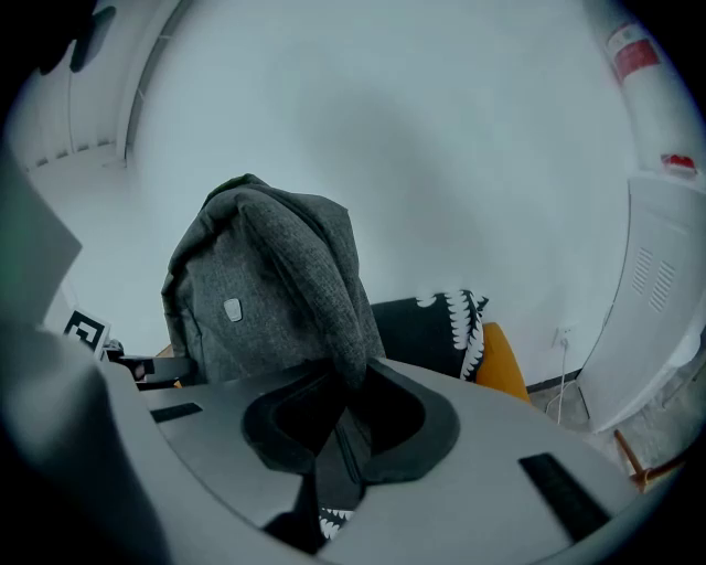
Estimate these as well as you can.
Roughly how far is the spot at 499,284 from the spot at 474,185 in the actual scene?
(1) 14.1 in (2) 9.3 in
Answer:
2
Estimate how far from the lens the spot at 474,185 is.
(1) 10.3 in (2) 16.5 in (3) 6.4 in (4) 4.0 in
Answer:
1
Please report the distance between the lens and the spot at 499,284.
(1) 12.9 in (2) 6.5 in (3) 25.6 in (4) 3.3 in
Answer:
1
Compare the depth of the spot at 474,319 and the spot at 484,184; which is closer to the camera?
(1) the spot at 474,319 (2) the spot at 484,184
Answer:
2
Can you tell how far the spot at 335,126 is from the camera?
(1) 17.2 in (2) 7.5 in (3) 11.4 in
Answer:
3
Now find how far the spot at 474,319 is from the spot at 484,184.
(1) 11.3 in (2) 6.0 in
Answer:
1
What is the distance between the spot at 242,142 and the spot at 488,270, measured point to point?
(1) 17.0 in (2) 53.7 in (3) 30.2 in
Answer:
3
